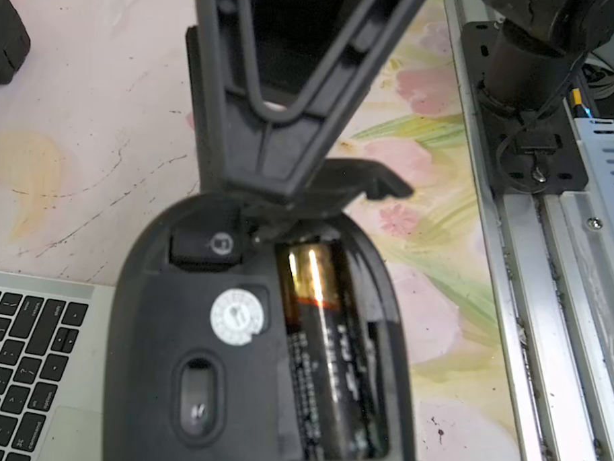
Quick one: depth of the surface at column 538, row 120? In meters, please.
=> Close to 0.411 m.
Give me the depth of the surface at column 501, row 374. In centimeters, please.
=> Somewhere near 31.3 cm.
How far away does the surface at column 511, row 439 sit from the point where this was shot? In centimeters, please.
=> Around 29.3 cm.
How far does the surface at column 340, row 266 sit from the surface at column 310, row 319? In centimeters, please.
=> It's about 1.3 cm.
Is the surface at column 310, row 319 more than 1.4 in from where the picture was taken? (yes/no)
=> Yes.
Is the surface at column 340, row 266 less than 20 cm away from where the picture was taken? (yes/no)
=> Yes.
